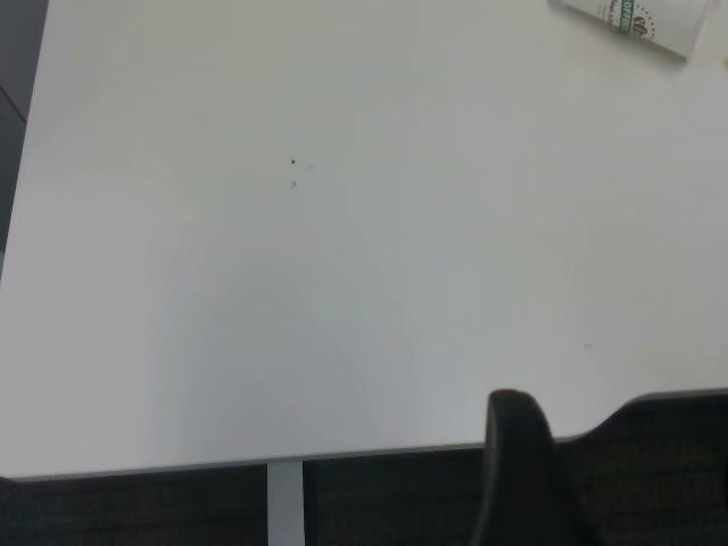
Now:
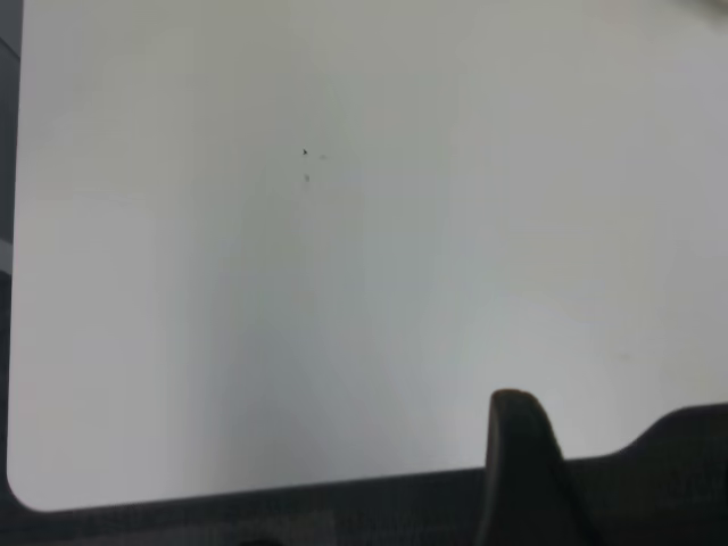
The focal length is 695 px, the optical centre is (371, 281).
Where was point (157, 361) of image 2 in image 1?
[136, 340]
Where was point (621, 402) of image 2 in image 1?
[588, 391]
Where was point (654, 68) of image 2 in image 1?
[612, 105]
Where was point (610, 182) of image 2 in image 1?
[574, 197]
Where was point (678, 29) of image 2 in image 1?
[633, 74]
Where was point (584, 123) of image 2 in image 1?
[550, 147]
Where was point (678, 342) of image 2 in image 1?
[640, 339]
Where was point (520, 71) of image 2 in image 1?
[492, 102]
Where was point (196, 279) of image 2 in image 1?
[182, 267]
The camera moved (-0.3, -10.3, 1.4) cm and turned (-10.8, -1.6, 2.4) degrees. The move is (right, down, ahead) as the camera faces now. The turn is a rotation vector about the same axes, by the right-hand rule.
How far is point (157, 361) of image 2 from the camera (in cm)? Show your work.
In image 1: (136, 340)
Lens distortion: small
Without the rotation = (136, 340) rotated by (10.8, 1.6, -2.4) degrees = (157, 218)
Parallax in y = 218 − 361 = -143 px
Pixels from centre = 218 − 281 = -63 px
Depth = (focal length × move down − pixels from centre × move ahead) / parallax = (695 × (-10.3) − (-63) × 1.4) / (-143) = (-7158.5 − (-88.2)) / (-143) = -7070.3 / (-143) = 49.4 cm
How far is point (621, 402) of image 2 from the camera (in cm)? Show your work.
In image 1: (588, 391)
Lens distortion: small
Without the rotation = (588, 391) rotated by (10.8, 1.6, -2.4) degrees = (609, 250)
Parallax in y = 250 − 402 = -152 px
Pixels from centre = 250 − 281 = -31 px
Depth = (focal length × move down − pixels from centre × move ahead) / parallax = (695 × (-10.3) − (-31) × 1.4) / (-152) = (-7158.5 − (-43.4)) / (-152) = -7115.1 / (-152) = 46.8 cm
